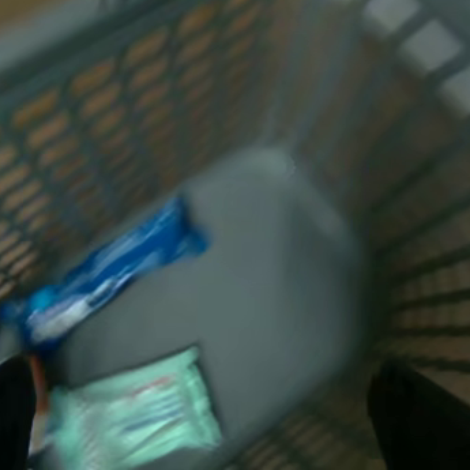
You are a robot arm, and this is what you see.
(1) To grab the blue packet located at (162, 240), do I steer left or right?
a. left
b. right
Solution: a
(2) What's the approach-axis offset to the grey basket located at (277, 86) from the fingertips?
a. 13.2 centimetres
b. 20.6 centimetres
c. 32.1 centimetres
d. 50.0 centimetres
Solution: c
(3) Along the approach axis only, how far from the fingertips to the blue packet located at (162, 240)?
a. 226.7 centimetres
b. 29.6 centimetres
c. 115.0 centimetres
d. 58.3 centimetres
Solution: b
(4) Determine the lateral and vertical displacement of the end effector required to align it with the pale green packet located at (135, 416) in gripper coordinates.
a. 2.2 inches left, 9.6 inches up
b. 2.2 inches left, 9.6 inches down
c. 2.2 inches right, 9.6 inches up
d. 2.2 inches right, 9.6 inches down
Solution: b
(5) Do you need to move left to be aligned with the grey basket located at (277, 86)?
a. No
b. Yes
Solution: a
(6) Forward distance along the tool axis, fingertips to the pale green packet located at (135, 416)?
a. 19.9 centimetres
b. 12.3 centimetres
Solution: a
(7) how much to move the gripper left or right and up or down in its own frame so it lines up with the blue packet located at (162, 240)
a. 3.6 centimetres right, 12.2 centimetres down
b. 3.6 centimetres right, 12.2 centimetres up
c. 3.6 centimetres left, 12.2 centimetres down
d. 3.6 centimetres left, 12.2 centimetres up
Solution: c
